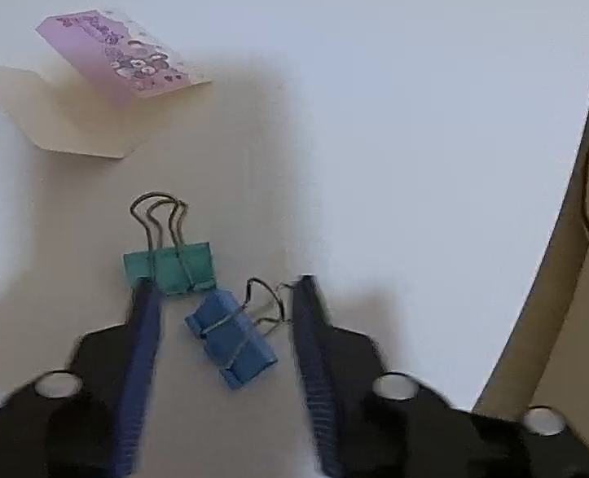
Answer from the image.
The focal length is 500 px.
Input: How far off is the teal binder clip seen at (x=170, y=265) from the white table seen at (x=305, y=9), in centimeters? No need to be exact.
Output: 12 cm.
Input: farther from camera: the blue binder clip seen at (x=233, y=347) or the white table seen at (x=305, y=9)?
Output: The white table.
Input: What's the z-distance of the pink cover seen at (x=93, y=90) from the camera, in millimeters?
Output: 173 mm.
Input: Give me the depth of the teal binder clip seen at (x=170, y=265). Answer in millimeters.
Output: 142 mm.
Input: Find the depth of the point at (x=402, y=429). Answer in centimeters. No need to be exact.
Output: 8 cm.
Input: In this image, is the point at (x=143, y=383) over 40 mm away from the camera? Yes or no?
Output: Yes.
